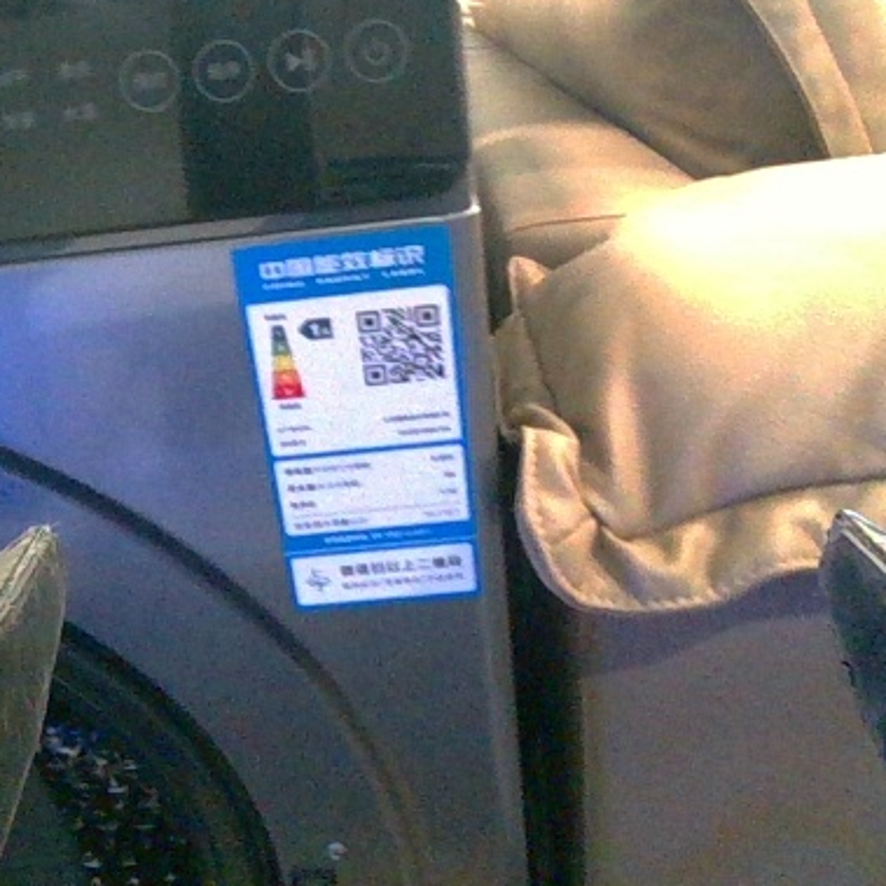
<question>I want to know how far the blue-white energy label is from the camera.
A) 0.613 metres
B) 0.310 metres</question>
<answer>B</answer>
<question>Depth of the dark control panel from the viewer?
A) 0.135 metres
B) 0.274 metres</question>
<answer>B</answer>
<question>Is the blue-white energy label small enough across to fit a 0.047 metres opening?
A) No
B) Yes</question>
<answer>A</answer>
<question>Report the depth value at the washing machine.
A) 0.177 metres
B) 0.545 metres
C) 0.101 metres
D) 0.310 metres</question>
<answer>D</answer>
